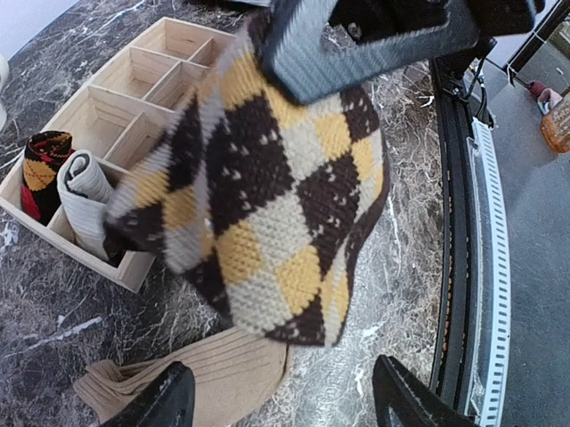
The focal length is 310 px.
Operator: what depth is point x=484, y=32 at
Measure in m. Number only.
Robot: 0.077
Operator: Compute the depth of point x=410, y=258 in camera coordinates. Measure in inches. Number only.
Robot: 12.2
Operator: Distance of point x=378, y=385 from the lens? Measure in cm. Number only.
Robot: 8.5
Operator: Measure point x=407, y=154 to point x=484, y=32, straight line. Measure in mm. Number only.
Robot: 315
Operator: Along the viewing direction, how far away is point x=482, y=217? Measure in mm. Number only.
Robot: 355
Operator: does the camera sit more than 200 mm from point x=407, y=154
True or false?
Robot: true
